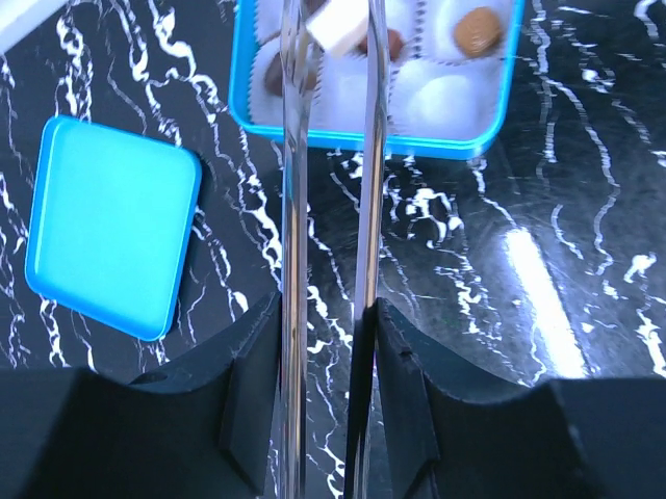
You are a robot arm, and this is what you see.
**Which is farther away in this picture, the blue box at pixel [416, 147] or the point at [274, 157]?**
point at [274, 157]

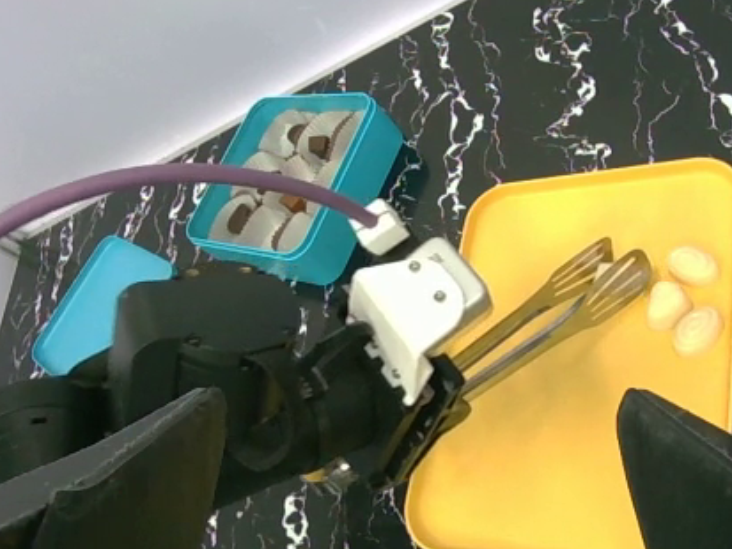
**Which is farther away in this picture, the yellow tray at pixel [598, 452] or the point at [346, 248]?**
point at [346, 248]

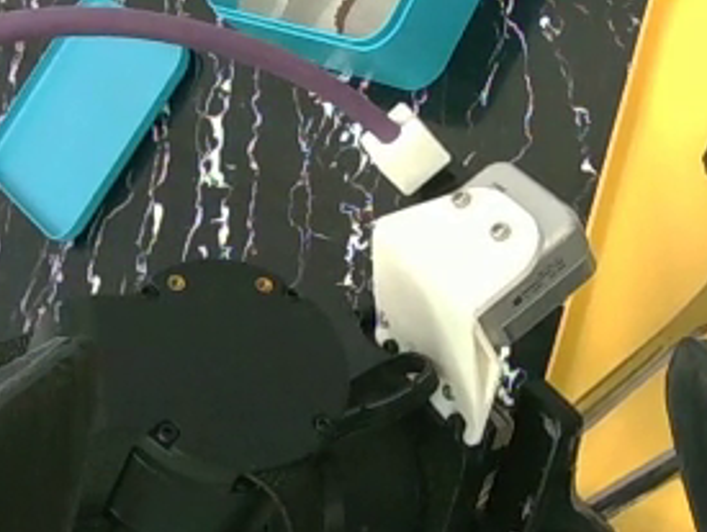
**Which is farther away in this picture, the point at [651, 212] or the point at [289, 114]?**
point at [289, 114]

